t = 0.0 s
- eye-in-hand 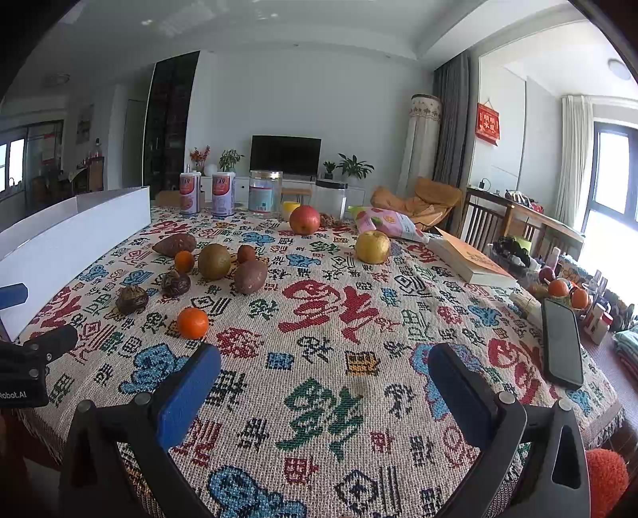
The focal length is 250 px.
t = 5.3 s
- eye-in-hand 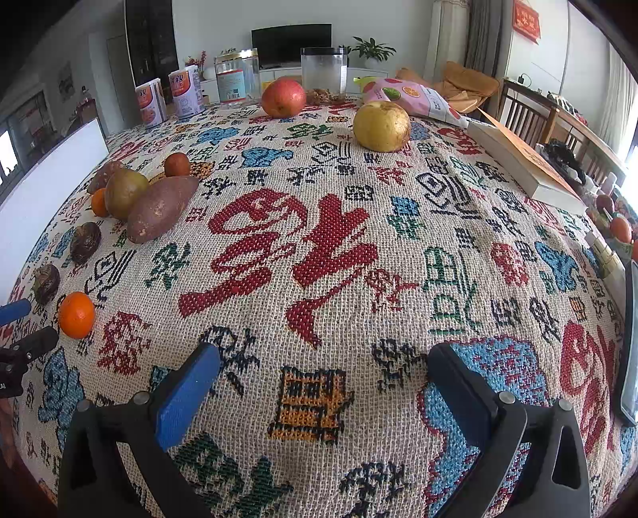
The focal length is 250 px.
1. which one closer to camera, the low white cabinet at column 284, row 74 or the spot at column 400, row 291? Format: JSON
{"result": "spot at column 400, row 291"}
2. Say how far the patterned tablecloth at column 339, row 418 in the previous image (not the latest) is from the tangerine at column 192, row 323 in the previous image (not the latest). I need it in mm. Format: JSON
{"result_mm": 156}
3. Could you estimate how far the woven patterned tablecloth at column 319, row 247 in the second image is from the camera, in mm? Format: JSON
{"result_mm": 153}
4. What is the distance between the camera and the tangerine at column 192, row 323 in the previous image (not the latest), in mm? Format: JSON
{"result_mm": 206}
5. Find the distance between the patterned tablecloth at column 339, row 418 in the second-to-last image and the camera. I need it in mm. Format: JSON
{"result_mm": 161}
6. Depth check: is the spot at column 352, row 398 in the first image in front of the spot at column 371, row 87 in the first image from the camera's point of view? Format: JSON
{"result": true}
